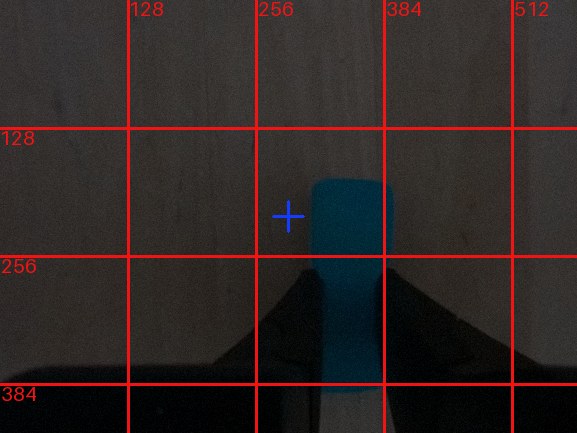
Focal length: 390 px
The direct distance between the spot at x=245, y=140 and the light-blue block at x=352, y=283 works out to 4.5 cm.
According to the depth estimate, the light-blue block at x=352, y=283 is 9.5 cm from the camera.
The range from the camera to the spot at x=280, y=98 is 9.9 cm.
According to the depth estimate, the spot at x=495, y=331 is 10.5 cm from the camera.
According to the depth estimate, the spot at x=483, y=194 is 10.3 cm from the camera.
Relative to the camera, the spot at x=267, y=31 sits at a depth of 9.8 cm.
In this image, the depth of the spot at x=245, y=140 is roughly 9.9 cm.
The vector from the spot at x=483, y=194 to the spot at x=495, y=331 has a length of 3.9 cm.
